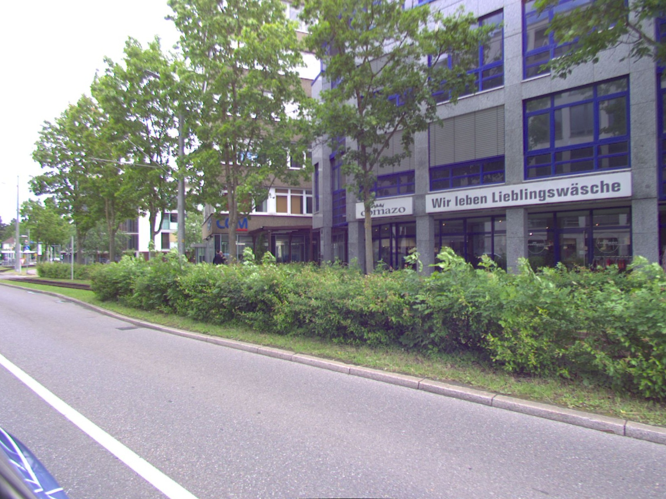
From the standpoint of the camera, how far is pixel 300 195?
33.0 meters

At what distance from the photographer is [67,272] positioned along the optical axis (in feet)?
106

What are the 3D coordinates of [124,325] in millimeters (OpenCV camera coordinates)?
(-5187, 1842, 10596)

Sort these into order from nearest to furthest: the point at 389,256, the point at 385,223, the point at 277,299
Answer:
1. the point at 277,299
2. the point at 385,223
3. the point at 389,256

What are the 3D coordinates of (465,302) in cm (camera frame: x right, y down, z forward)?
(174, 67, 536)

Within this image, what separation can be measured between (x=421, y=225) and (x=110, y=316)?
37.4 ft

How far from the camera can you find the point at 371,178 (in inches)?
517

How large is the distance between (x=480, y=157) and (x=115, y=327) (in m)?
13.0

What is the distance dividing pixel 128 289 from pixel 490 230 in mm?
13885

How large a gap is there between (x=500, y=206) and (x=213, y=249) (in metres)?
19.7

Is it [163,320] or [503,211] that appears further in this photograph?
[503,211]

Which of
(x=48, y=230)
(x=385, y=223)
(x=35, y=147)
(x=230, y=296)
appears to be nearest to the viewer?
(x=230, y=296)

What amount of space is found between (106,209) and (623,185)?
29.7 m

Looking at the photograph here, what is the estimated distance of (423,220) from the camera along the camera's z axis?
55.1 ft

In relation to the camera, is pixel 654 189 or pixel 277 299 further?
pixel 654 189

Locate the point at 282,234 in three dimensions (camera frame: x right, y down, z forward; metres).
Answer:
(-3.56, -1.00, 29.62)

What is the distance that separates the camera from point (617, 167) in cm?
1235

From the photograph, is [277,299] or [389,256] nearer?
[277,299]

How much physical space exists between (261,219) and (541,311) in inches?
1008

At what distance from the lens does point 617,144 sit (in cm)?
1232

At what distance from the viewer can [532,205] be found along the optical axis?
13.8 metres

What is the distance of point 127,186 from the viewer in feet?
88.3

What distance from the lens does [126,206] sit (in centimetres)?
3198
